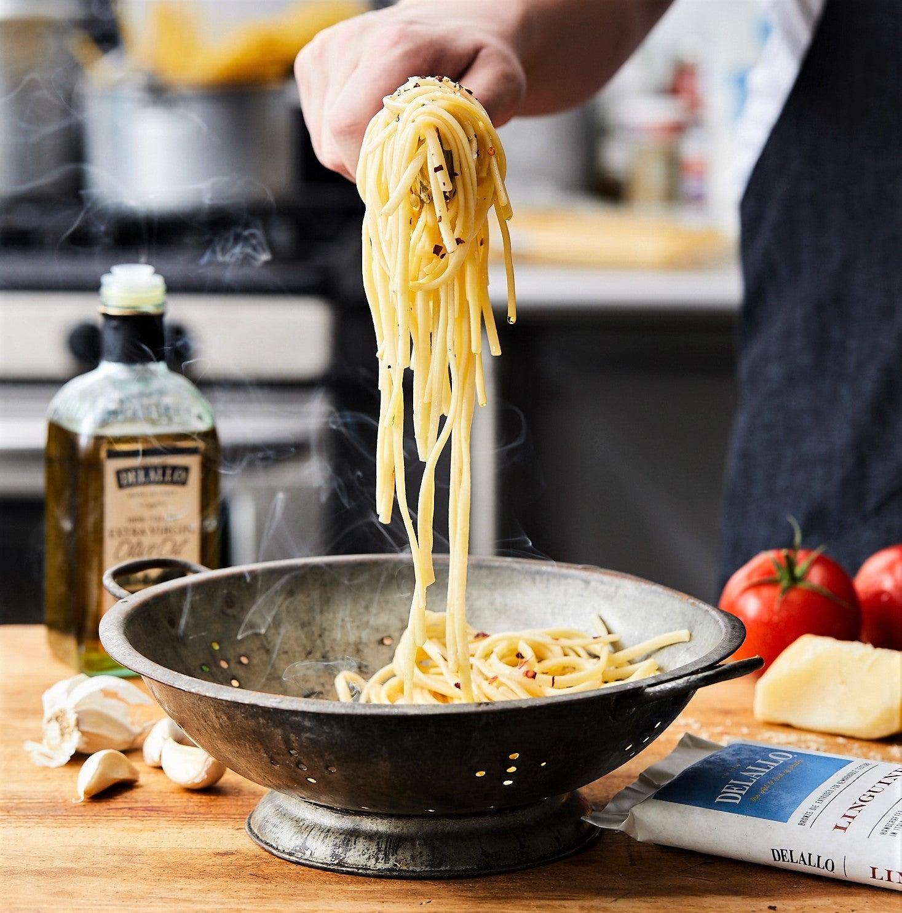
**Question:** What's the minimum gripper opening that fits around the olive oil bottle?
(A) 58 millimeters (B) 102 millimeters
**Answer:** B

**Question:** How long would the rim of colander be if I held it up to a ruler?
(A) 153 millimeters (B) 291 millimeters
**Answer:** B

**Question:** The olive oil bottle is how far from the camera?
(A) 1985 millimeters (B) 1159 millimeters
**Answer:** B

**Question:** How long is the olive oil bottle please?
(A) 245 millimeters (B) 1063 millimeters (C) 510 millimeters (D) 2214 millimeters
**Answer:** A

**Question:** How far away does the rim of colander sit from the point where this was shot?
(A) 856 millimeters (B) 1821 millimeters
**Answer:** A

